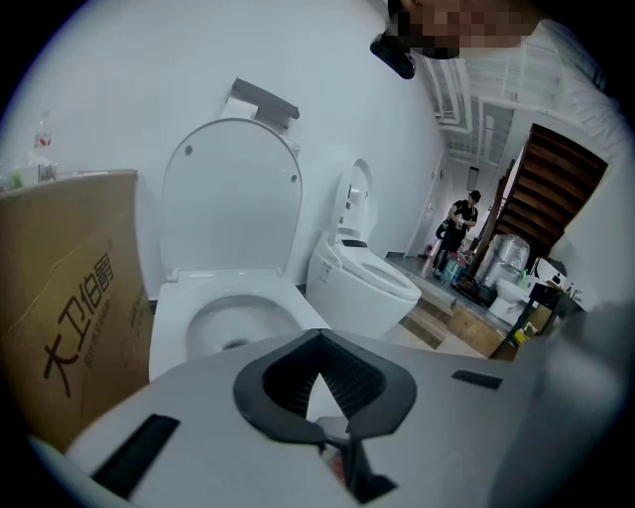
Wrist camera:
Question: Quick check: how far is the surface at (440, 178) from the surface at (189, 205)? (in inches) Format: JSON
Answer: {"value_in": 136.3}

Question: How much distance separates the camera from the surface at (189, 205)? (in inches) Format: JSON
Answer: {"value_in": 10.2}

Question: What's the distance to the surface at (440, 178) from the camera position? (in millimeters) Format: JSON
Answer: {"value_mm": 2174}

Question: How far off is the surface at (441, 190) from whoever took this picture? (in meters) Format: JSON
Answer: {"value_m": 2.464}

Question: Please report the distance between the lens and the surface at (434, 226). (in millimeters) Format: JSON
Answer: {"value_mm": 3085}

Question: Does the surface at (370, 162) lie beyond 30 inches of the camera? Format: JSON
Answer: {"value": true}

